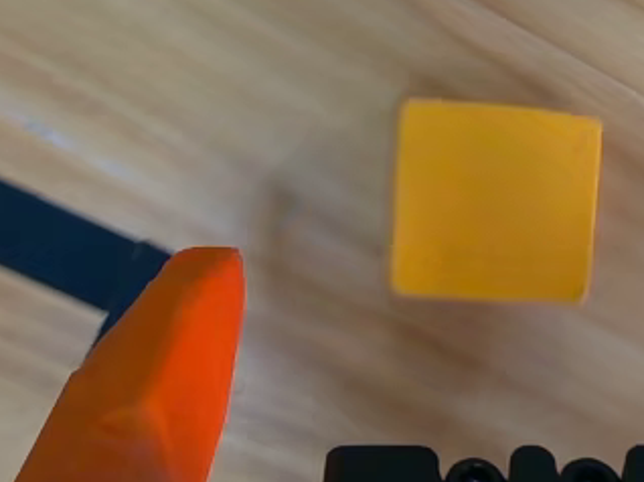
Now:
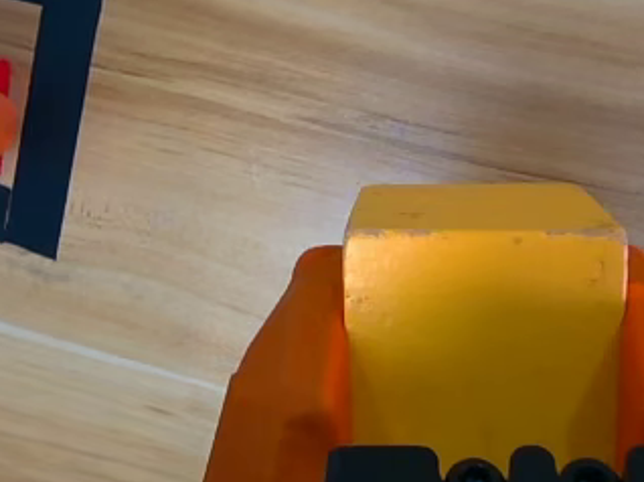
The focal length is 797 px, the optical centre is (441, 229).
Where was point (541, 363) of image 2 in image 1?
out of view
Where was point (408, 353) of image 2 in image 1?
out of view
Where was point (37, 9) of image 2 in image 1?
[97, 319]
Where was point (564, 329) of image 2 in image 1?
out of view
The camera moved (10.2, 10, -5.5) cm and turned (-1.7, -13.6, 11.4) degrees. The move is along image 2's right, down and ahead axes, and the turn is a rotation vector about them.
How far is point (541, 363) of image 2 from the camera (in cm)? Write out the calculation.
In image 1: out of view, so can't triangulate
Depth ~ 12.5 cm
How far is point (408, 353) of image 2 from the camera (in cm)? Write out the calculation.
In image 1: out of view, so can't triangulate
Depth ~ 12.5 cm
